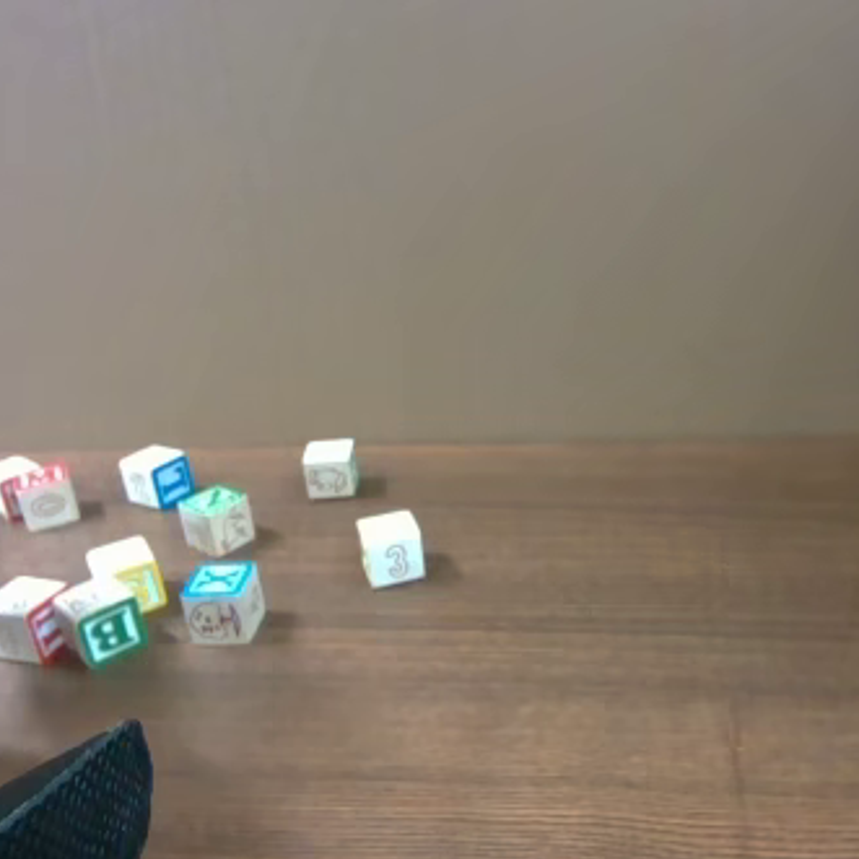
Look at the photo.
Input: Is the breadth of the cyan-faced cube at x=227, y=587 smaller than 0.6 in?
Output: No
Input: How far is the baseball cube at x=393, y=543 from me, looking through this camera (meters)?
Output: It's 0.455 m away.
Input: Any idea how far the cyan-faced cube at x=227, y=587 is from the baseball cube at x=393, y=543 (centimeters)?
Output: Somewhere around 8.7 cm.
